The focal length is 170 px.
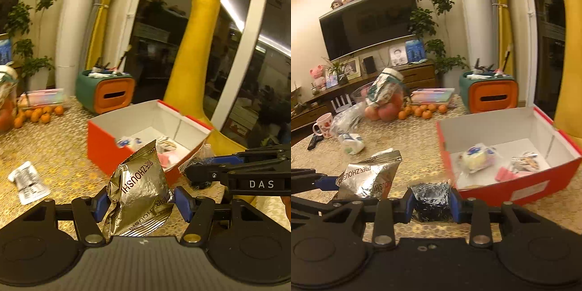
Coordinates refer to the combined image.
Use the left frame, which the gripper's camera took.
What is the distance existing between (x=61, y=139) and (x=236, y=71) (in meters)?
1.036

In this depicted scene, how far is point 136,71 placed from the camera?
189.5 centimetres

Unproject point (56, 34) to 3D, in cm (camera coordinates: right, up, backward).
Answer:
(-93.3, 117.7, -129.4)

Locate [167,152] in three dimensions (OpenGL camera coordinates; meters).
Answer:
(0.065, -0.022, -0.487)

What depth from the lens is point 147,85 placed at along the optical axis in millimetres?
2322

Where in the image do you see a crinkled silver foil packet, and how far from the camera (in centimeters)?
[140, 190], 12.4 centimeters

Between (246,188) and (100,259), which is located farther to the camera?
(246,188)

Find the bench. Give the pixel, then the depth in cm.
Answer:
[55, 151], 39.8 cm

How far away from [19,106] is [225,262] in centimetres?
66.4

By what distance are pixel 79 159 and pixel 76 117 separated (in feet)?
0.707

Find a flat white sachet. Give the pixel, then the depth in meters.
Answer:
(28, 182), 0.278 meters

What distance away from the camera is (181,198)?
116 millimetres

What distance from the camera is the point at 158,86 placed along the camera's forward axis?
2535 mm

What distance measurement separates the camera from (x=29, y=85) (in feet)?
4.172

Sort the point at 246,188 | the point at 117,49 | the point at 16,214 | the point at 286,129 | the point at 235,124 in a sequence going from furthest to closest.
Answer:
the point at 235,124 > the point at 117,49 > the point at 286,129 > the point at 16,214 > the point at 246,188

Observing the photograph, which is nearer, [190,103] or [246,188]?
[246,188]

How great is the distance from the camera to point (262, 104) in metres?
1.298

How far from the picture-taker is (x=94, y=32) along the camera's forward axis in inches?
48.60

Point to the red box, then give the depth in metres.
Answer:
(102, 145), 0.348 metres

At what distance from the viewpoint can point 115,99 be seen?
1.926 ft

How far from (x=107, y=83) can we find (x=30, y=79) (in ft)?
4.246
